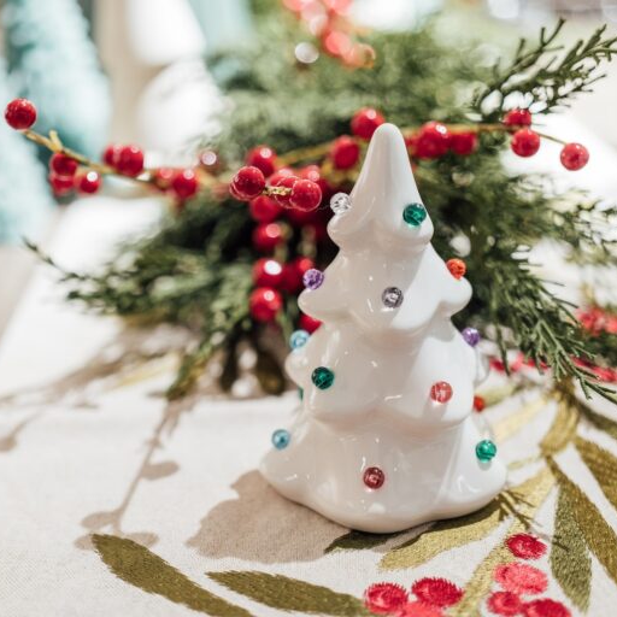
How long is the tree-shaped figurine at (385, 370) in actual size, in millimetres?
around 147 mm
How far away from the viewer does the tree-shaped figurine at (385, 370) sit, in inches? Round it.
It's 18 in away.
